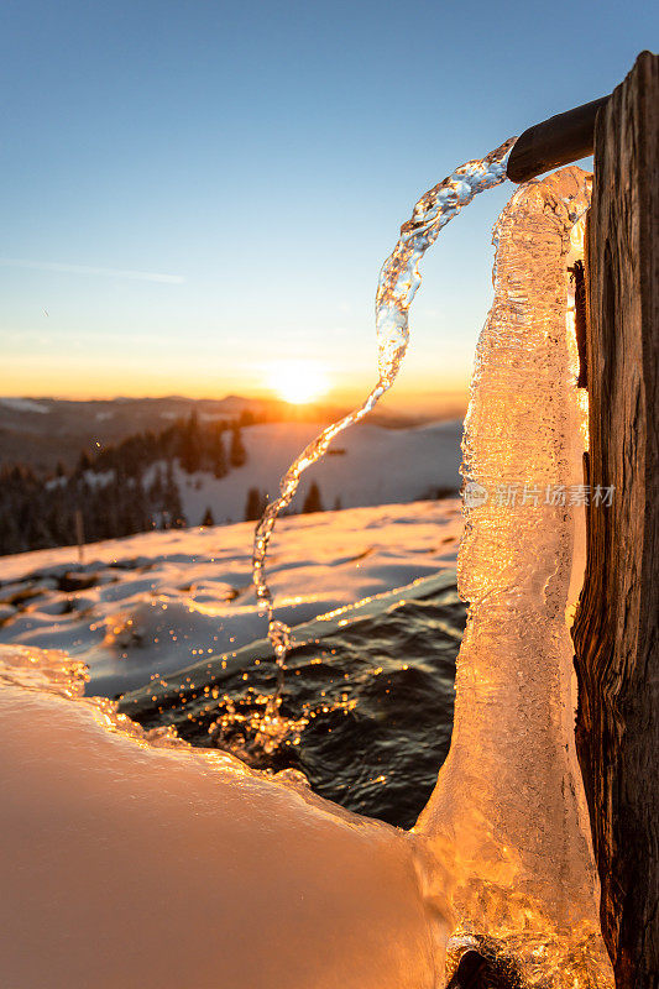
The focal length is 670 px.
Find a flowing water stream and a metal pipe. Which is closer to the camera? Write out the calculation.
Flowing water stream: at (391, 360), depth ≈ 66.8 cm
Metal pipe: at (554, 142), depth ≈ 46.5 cm
Compare the depths: 46.5 < 66.8
Closer: metal pipe
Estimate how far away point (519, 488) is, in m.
0.528
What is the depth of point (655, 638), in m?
0.399
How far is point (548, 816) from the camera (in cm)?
49.7
